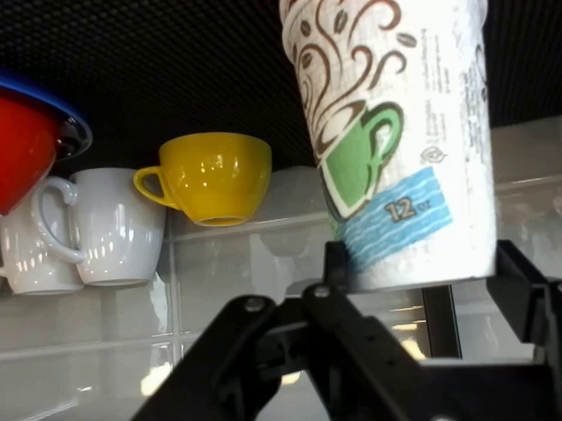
I need to know which is nearer the camera, the yellow cup at (218, 175) or the red bowl-like cup at (7, 135). The red bowl-like cup
3 cm of clearance, enough for the yellow cup at (218, 175)? Reply YES or NO. NO
how long the yellow cup at (218, 175) is? 11.5 cm
